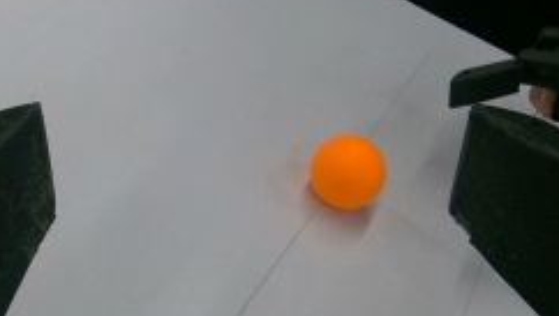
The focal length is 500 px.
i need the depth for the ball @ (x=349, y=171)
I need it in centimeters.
About 26.1cm.
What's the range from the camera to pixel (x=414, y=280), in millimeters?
About 271mm.
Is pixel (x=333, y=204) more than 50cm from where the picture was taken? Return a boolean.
False
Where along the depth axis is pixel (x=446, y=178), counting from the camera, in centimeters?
About 33.5cm.
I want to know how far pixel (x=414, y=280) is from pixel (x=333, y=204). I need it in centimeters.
About 5.8cm.
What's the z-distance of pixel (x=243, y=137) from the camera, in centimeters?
About 30.0cm.
